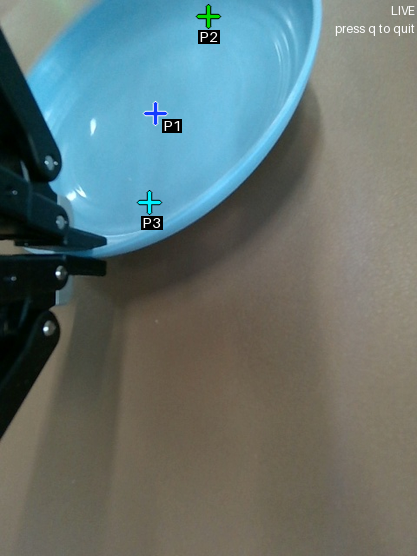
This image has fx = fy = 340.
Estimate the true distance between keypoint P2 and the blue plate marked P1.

0.064 m

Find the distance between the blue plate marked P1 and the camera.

0.194 m

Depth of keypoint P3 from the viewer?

0.169 m

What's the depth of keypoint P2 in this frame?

0.193 m

